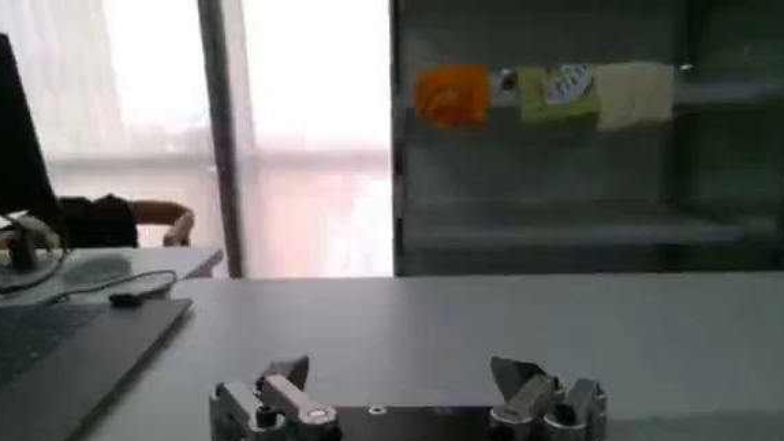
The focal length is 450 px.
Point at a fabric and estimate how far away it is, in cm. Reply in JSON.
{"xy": [452, 98], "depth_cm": 111.1}
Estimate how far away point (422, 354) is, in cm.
46.2
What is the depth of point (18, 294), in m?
0.664
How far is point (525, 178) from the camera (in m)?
1.528
